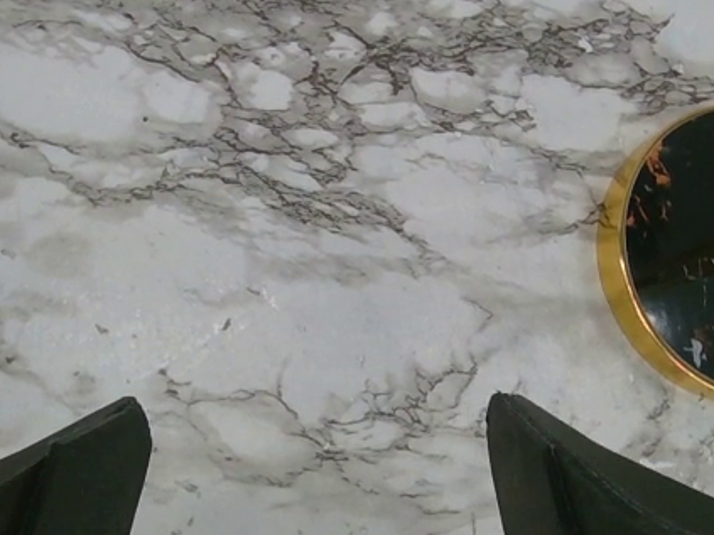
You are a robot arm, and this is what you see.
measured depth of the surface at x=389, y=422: 30 centimeters
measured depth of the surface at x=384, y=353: 31 centimeters
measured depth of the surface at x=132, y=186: 31 centimeters
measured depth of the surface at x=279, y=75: 33 centimeters
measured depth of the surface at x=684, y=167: 34 centimeters
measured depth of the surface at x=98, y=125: 31 centimeters
